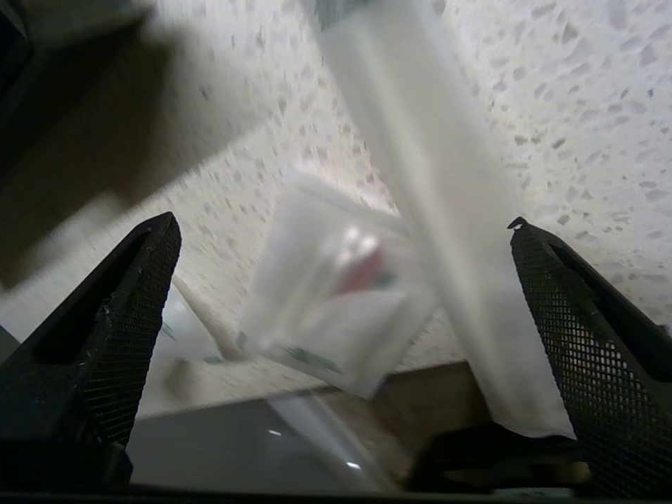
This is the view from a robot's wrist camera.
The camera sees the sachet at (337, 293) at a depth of 18.0 centimetres.
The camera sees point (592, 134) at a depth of 12.5 centimetres.
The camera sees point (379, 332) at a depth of 18.8 centimetres.
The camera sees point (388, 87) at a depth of 13.5 centimetres.
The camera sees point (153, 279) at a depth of 10.8 centimetres.
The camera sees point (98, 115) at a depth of 17.5 centimetres.
